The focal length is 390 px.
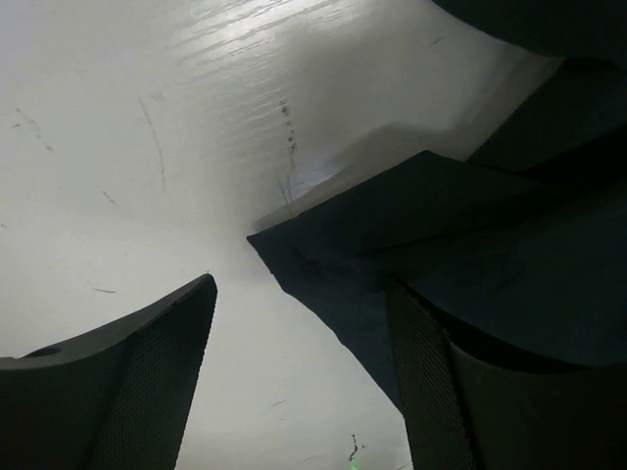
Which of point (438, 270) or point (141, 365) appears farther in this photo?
point (438, 270)

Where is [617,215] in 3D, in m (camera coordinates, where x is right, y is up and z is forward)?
(0.091, 0.007, 0.114)

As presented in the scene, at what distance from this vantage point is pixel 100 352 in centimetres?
7.5

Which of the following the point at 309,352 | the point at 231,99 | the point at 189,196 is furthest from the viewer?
the point at 309,352

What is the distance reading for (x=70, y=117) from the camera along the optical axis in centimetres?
15.1

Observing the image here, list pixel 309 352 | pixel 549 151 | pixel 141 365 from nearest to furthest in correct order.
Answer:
pixel 141 365 → pixel 549 151 → pixel 309 352

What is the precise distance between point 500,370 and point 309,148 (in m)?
0.10

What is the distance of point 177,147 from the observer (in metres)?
0.15

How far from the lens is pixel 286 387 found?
236 millimetres

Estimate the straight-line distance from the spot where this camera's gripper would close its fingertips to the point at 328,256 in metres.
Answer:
0.02

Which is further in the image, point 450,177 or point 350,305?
point 350,305

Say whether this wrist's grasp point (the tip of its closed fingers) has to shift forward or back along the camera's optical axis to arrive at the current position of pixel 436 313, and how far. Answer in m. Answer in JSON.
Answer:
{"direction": "back", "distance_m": 0.045}

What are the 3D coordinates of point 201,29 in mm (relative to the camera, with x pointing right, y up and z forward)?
(-36, 67, 122)

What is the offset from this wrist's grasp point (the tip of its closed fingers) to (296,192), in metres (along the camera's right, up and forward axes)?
(-0.001, 0.035, 0.002)

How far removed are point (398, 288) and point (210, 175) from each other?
0.09m

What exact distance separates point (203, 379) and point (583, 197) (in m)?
0.23

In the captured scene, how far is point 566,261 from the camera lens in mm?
131

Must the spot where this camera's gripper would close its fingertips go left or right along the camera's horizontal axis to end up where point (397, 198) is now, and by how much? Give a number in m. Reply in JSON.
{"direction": "right", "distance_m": 0.035}

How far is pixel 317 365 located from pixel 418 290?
0.303ft

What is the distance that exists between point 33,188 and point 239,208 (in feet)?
0.34

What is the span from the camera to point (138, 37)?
12.7cm

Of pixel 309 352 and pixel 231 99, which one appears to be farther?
pixel 309 352

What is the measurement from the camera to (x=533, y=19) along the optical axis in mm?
101

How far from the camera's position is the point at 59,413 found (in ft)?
0.20

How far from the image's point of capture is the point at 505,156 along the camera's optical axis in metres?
0.12

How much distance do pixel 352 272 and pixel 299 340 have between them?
2.63 inches

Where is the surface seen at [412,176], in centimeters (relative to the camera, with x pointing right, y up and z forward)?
(3.4, 2.1, 13.2)
